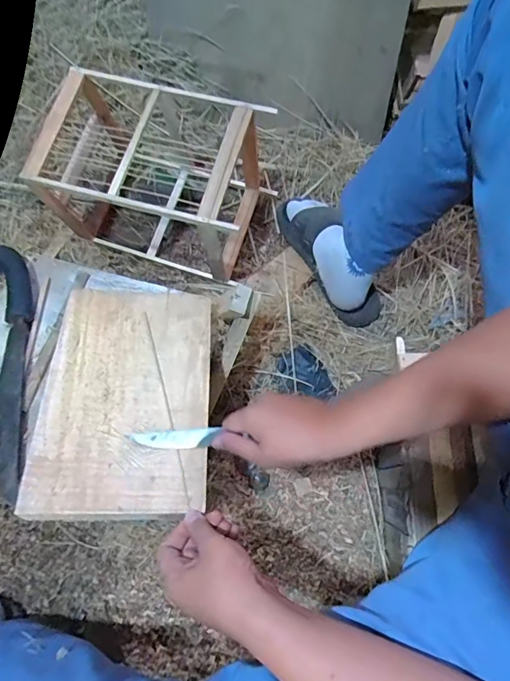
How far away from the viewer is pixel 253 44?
83.6cm

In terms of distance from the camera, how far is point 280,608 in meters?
0.35

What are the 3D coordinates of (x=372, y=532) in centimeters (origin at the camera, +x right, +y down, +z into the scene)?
(17.2, 28.1, 64.3)

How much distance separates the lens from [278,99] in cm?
88.4

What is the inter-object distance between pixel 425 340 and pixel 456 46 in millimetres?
444

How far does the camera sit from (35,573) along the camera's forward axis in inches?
26.20

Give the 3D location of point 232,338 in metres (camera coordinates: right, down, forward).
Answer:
(-0.032, -0.003, 0.617)

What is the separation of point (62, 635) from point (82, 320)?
39.5cm

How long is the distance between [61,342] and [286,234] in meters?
0.47

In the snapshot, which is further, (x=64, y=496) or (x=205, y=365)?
(x=205, y=365)

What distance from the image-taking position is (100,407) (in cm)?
51.0

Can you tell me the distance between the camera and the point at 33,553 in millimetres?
670

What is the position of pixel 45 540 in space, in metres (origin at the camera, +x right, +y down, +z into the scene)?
(-0.319, 0.306, 0.671)

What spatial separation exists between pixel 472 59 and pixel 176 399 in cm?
46.8

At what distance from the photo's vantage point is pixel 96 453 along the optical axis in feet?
1.59

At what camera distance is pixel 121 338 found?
561mm

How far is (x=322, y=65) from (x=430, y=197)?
0.47 metres

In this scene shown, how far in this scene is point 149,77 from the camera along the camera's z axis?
88.2 cm

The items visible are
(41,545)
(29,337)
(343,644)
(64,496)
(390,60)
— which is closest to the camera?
(343,644)

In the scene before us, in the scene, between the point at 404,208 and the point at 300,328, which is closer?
the point at 404,208

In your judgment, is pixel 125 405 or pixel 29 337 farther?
pixel 29 337

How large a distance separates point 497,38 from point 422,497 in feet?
1.50

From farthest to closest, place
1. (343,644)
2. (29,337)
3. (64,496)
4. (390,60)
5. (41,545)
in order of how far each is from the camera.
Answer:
(390,60)
(41,545)
(29,337)
(64,496)
(343,644)
